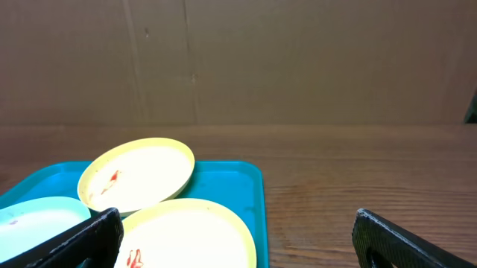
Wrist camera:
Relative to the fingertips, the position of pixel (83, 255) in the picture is lower.
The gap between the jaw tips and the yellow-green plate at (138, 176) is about 37.3cm.
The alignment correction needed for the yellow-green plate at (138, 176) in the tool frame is 17.4cm to the left and 17.3cm down.
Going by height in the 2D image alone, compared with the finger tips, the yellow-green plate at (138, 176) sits higher.
